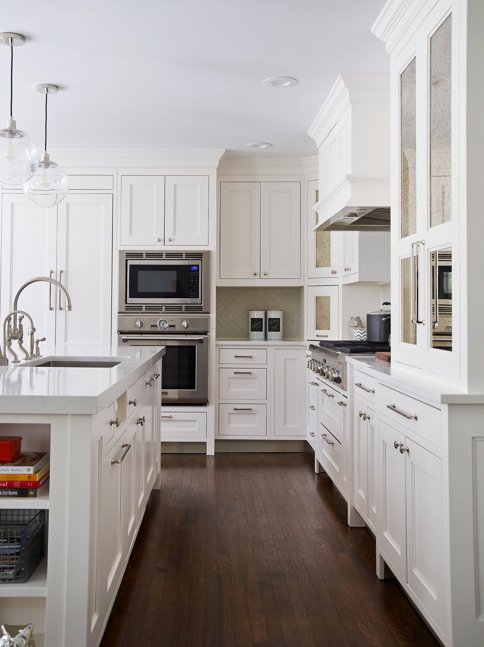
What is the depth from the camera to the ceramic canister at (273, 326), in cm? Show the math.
Edge pixels: (274, 309), (274, 339)
Actual size across the view ~ 27.8 cm
Size in pixels = 339 - 309 = 30 px
Focal length ~ 500 px
Depth = focal length * actual size / size in pixels = 500 * 27.8 / 30 = 463.3 cm
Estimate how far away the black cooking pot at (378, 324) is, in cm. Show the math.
Edge pixels: (385, 301), (385, 342)
Actual size across the view ~ 26.5 cm
Size in pixels = 342 - 301 = 41 px
Depth = focal length * actual size / size in pixels = 500 * 26.5 / 41 = 323.2 cm
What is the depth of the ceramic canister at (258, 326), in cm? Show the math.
Edge pixels: (256, 309), (256, 339)
Actual size across the view ~ 27.9 cm
Size in pixels = 339 - 309 = 30 px
Depth = focal length * actual size / size in pixels = 500 * 27.9 / 30 = 465.0 cm
